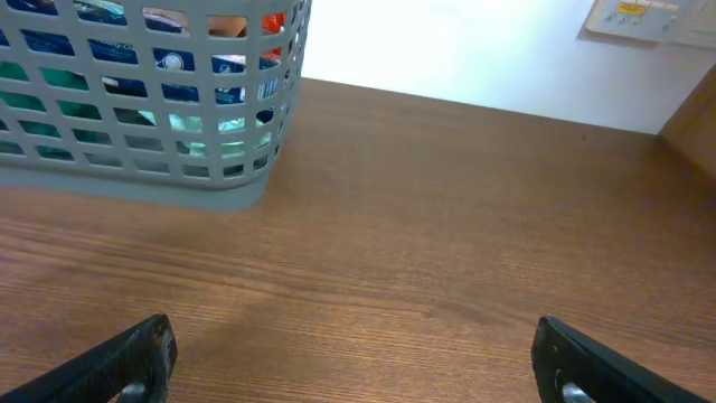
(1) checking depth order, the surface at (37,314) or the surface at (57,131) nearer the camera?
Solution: the surface at (37,314)
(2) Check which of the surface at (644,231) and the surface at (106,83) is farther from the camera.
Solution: the surface at (644,231)
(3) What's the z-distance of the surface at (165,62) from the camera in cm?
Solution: 23.3 cm
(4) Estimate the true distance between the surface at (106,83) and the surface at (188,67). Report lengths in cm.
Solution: 5.9 cm
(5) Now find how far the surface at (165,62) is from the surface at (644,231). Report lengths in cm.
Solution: 50.4 cm
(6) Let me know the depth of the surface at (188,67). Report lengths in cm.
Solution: 23.8 cm
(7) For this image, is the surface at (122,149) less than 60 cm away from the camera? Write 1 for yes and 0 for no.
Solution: 1
